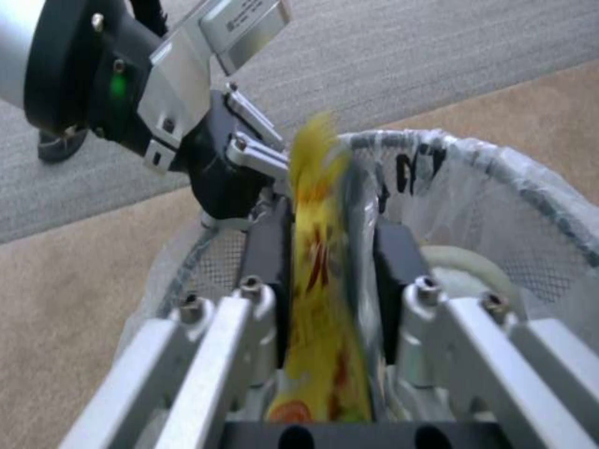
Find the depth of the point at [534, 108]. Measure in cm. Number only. 71.7
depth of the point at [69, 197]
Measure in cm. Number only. 71.6
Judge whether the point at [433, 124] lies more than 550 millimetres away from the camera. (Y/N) Y
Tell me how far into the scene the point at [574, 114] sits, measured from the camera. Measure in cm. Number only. 68.7
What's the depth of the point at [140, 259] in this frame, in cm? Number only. 61.2
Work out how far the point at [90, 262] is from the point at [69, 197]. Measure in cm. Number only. 18.2
